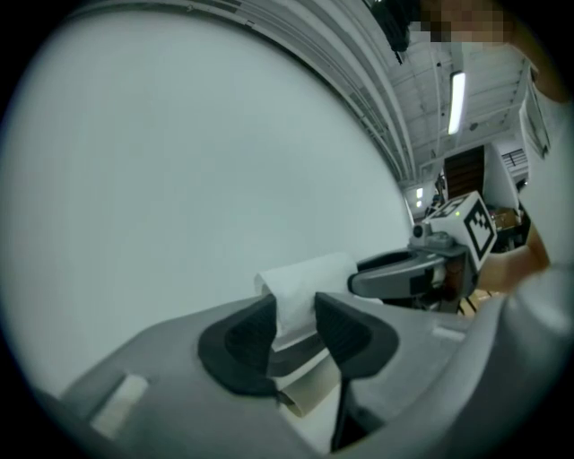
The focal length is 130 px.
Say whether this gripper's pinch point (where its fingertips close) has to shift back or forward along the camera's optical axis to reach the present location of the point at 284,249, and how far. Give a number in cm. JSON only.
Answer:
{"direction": "forward", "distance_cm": 7.8}

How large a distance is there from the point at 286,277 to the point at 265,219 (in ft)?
0.290

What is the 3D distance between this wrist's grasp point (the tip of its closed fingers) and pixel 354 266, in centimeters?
7.9

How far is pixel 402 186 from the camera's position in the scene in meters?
3.013

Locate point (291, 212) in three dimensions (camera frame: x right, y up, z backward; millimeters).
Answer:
(5, 25, -216)

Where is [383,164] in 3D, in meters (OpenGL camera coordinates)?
(1.233, 0.825, -1.462)

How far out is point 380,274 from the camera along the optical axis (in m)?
0.118

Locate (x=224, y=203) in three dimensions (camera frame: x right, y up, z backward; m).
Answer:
(-0.075, 0.029, -0.148)

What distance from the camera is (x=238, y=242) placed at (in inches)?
5.81

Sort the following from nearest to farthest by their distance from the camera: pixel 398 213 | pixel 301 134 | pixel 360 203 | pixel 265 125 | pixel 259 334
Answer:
pixel 259 334
pixel 265 125
pixel 301 134
pixel 360 203
pixel 398 213

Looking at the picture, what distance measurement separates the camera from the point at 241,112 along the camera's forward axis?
19.6 cm

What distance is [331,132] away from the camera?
0.468m

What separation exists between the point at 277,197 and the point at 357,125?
1.481 m

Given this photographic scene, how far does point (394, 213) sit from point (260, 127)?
4.041 ft

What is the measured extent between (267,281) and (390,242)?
0.811 m

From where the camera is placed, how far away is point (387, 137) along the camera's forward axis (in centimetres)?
149.2

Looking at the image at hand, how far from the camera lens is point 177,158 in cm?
11.8

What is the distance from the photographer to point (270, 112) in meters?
0.249

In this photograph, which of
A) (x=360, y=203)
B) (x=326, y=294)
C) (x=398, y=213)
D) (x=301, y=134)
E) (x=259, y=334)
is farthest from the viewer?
(x=398, y=213)

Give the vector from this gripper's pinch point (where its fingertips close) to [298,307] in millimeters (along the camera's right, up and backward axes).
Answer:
(0, -19, -2)

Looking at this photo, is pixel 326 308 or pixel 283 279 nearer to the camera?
pixel 326 308

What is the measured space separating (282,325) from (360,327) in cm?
7.5

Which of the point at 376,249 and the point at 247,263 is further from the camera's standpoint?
the point at 376,249

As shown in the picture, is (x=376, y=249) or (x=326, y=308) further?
(x=376, y=249)

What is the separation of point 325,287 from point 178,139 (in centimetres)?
24.0

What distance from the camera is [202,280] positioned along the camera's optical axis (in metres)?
0.113

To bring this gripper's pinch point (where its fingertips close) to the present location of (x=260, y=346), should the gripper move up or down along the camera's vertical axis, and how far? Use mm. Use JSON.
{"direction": "down", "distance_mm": 37}
